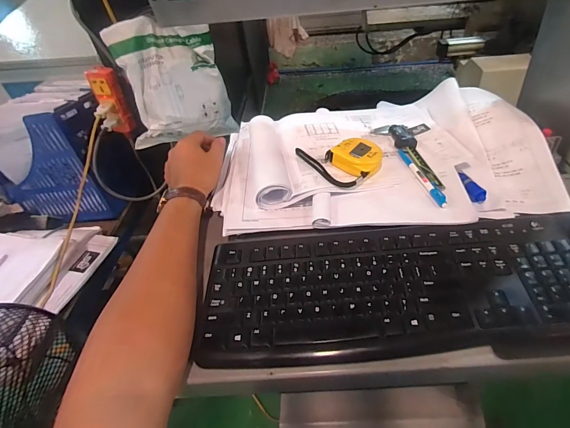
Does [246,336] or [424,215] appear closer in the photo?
[246,336]

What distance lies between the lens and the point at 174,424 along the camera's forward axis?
127.0 cm

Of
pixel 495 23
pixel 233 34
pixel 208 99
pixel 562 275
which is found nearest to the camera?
pixel 562 275

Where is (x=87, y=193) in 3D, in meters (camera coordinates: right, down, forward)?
(-0.522, -0.059, 0.938)

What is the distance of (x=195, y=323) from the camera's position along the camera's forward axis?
0.390 metres

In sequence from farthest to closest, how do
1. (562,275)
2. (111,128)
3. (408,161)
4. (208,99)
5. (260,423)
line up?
(260,423)
(111,128)
(208,99)
(408,161)
(562,275)

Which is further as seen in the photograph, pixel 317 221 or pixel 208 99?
pixel 208 99

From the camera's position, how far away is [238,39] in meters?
2.301

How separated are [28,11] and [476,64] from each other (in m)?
2.668

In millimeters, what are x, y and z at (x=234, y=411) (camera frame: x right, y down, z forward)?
(-179, 733, 1315)

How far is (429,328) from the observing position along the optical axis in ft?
1.093

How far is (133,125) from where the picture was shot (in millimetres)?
908

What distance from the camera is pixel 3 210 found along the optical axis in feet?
3.301

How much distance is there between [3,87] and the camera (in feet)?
5.594

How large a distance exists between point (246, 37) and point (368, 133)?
216.2 centimetres

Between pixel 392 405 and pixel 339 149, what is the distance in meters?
1.006

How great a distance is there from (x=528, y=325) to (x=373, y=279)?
16.0 cm

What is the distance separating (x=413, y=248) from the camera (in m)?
0.395

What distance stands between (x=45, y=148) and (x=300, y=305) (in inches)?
33.46

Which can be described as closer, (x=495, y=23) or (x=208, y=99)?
(x=208, y=99)

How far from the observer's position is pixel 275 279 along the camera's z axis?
15.76 inches

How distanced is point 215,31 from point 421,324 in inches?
91.79

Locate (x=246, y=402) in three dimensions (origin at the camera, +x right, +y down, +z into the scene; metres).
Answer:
(-0.136, 0.716, 1.334)
